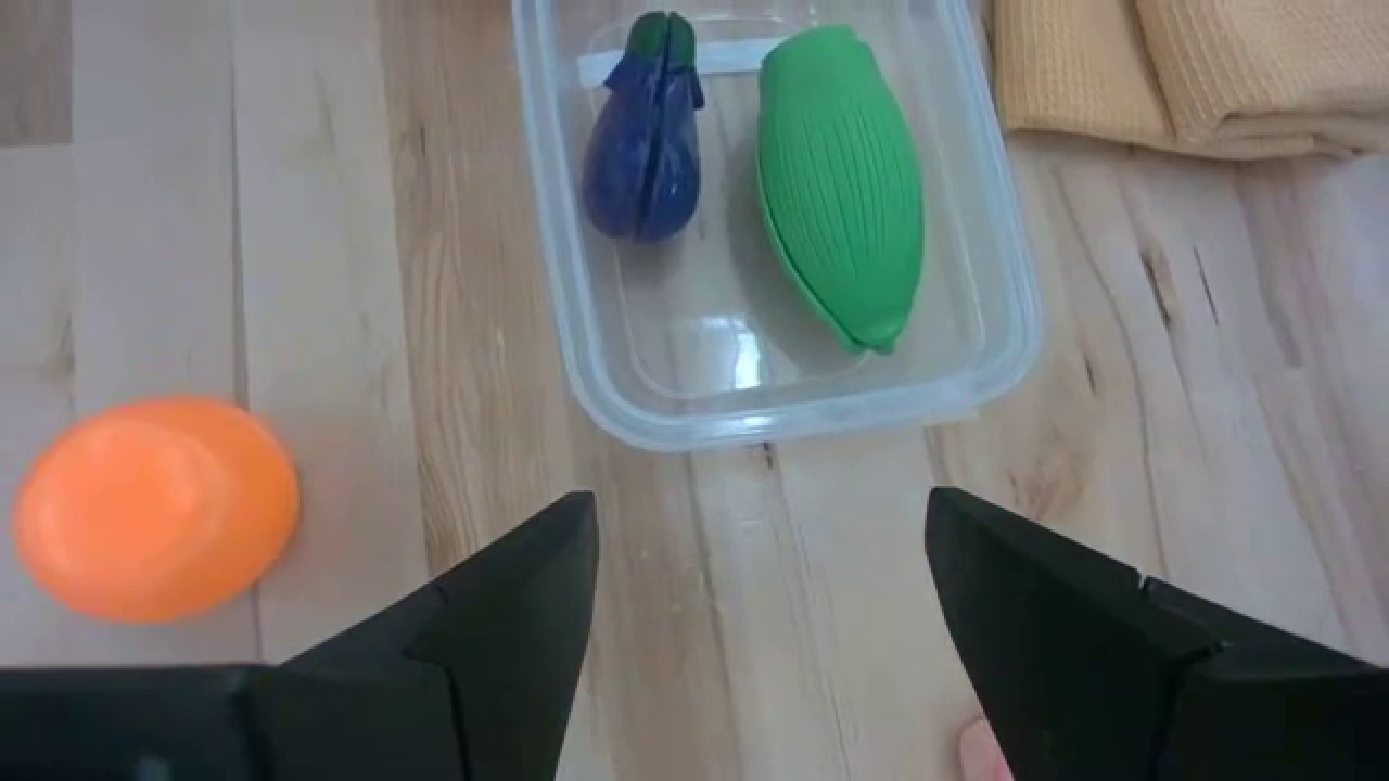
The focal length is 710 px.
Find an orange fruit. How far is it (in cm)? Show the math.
Location: (153, 504)
Endpoints: (126, 403), (185, 614)
Size in pixels = sqrt((185 - 126)**2 + (614 - 403)**2) = 219 px
Physical size ~ 4.9 cm
Depth = focal length * physical size / size in pixels = 710 * 4.9 / 219 = 15.9 cm
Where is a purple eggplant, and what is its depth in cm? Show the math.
Location: (645, 157)
Endpoints: (596, 124), (695, 129)
Size in pixels = sqrt((695 - 596)**2 + (129 - 124)**2) = 99 px
Physical size ~ 2.8 cm
Depth = focal length * physical size / size in pixels = 710 * 2.8 / 99 = 20.1 cm
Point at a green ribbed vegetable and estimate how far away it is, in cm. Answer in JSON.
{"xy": [836, 183], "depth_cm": 19.0}
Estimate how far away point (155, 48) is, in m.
0.212
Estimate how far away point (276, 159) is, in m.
0.211
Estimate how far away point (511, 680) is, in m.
0.071
